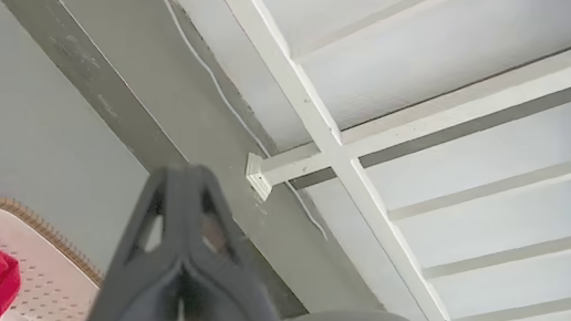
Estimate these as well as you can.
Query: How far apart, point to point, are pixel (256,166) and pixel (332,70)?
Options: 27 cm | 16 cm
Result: 27 cm
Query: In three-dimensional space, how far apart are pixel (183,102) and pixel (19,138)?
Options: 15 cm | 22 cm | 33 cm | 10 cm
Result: 33 cm
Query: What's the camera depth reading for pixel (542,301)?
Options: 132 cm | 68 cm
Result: 132 cm
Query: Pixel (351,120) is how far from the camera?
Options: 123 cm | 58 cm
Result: 123 cm
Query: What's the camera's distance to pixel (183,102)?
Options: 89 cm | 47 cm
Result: 89 cm
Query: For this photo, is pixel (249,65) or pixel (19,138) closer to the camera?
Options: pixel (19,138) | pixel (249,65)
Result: pixel (19,138)
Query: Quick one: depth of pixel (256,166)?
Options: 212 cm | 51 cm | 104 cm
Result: 104 cm
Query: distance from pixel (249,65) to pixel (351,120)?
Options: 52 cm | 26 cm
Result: 26 cm
